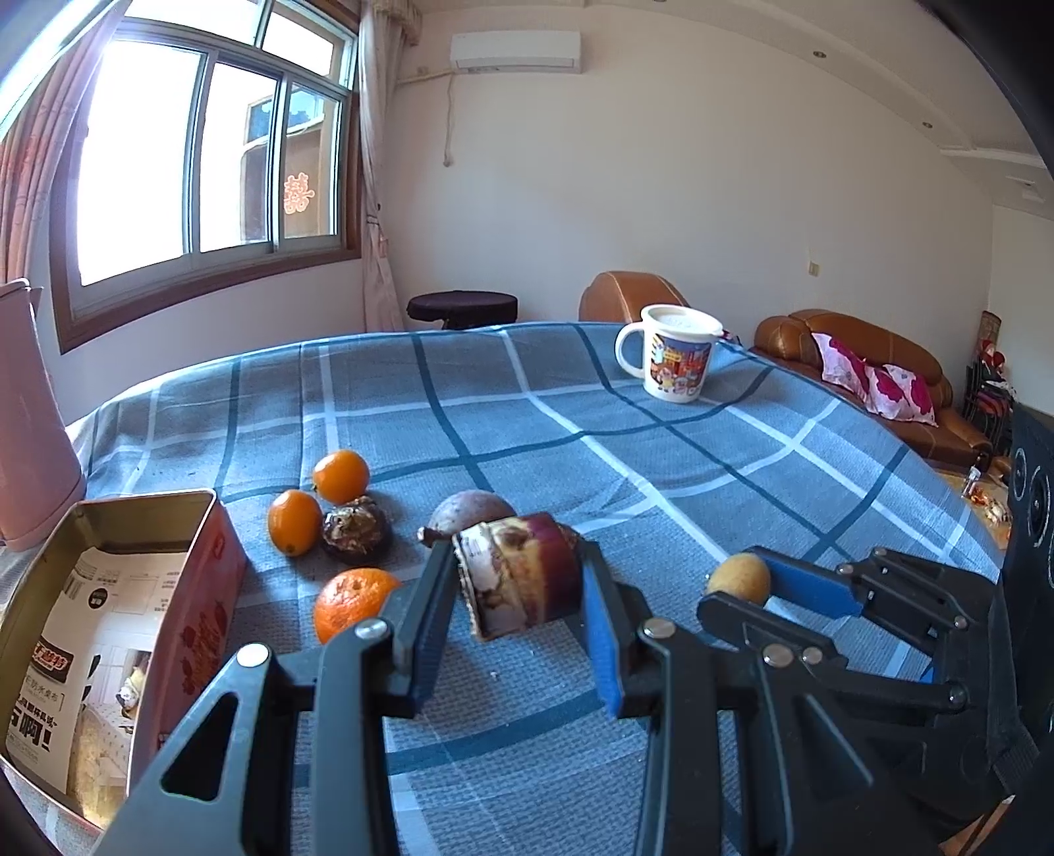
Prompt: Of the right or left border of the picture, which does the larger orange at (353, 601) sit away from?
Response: right

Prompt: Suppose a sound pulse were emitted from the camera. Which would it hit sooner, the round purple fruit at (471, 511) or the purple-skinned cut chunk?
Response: the purple-skinned cut chunk

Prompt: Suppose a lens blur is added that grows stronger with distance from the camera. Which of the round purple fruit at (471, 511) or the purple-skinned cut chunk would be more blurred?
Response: the round purple fruit

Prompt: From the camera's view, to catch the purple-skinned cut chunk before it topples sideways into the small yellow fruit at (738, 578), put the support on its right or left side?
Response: right

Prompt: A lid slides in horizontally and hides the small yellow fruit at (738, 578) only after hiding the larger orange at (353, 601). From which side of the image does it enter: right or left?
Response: left

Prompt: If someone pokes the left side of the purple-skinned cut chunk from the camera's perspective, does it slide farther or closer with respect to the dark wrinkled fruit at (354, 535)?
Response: farther

